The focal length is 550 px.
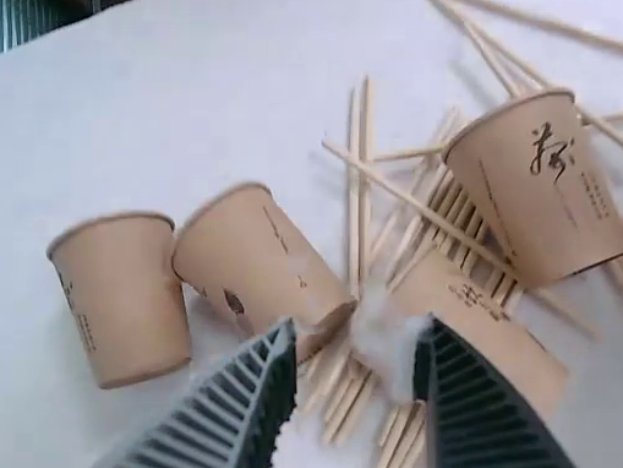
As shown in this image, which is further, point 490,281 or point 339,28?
point 339,28

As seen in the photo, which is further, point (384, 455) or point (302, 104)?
point (302, 104)

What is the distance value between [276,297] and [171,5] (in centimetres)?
29.2

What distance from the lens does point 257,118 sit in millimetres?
388

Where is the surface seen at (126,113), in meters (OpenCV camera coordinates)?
(-0.138, -0.090, 0.419)

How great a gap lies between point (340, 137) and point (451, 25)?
109 mm

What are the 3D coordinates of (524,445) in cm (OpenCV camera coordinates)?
(3.4, 3.4, 8.8)

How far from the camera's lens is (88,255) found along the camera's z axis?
0.30 m

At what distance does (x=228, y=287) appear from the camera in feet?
0.92

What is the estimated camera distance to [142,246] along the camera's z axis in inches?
12.03

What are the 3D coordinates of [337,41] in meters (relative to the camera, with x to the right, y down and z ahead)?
(0.018, -0.137, 0.395)

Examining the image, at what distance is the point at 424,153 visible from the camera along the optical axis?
340mm

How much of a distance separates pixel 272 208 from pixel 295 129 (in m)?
0.10

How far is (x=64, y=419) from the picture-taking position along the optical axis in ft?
1.12

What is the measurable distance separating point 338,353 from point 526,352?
10.5 centimetres

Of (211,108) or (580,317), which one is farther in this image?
(211,108)

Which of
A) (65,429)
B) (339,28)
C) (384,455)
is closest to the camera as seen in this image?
(384,455)

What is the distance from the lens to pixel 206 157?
386mm

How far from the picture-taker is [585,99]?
333mm

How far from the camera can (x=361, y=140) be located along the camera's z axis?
0.36 metres

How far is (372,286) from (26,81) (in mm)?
336

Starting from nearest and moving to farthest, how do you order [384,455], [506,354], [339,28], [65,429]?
[506,354], [384,455], [65,429], [339,28]

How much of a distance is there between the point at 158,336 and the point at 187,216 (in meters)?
0.10
